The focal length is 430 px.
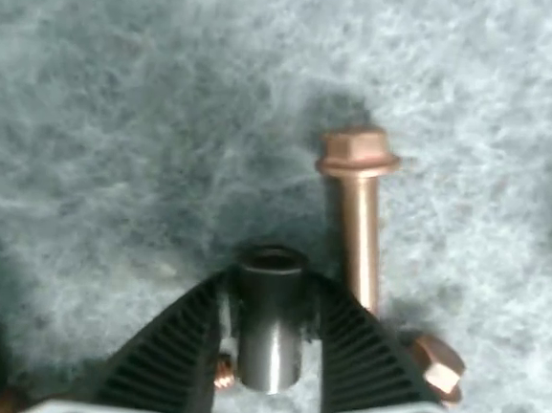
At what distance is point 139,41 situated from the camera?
94 millimetres

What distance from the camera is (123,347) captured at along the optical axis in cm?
8.8

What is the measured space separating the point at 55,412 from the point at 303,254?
0.057 metres

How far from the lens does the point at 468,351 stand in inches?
4.27

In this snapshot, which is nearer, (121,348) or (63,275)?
(121,348)

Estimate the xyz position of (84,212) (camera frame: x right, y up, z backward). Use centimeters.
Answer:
(-4.6, -0.1, -10.5)

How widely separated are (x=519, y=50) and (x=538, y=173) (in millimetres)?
27

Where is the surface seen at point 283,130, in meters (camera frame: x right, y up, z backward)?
(0.002, 0.017, -0.097)

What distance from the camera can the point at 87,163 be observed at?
102 millimetres

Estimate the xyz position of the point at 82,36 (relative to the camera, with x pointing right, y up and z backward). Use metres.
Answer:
(-0.042, 0.037, -0.094)

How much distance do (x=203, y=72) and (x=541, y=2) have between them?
0.234ft

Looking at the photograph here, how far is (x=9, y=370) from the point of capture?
0.392 ft

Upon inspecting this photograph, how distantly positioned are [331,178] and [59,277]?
0.073m

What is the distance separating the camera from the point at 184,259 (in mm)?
107

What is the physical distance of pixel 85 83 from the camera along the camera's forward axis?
97mm

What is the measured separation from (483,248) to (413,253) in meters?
0.016

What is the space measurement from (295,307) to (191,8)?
6.9 centimetres

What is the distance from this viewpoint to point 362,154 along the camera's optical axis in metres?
0.087

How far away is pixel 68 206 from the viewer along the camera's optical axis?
10.5 cm
